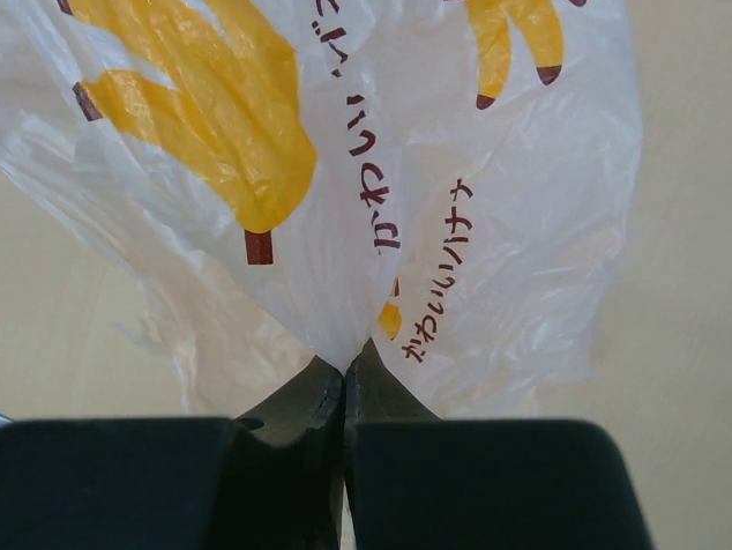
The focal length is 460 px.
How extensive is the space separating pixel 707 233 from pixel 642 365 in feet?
0.308

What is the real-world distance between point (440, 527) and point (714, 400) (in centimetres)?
36.0

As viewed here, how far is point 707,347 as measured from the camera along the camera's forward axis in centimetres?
29.6

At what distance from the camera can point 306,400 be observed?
0.088m

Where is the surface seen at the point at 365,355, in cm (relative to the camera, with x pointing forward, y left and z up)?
(11.7, 0.0, -2.1)

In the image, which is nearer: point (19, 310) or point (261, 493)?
point (261, 493)

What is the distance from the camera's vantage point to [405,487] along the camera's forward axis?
3.1cm

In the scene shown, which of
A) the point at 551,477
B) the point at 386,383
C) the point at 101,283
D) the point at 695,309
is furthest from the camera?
the point at 101,283

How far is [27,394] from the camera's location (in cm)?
37.4

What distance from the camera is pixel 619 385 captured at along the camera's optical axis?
307 mm

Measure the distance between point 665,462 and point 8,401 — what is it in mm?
510

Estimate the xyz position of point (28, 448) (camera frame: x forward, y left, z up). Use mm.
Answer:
(33, 25, -13)

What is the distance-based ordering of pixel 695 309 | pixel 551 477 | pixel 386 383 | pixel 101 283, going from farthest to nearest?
pixel 101 283 > pixel 695 309 > pixel 386 383 > pixel 551 477

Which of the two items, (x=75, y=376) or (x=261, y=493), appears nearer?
(x=261, y=493)

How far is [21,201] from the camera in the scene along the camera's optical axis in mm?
346

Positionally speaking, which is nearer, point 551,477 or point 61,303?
point 551,477

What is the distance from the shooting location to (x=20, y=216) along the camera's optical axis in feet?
1.147

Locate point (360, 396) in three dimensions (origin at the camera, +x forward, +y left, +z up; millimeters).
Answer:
(90, 1, -24)

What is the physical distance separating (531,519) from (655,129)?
0.323m

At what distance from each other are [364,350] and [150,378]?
0.957 feet

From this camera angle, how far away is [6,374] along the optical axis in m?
0.374

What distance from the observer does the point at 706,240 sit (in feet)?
0.943

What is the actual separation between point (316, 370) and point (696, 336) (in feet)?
0.978
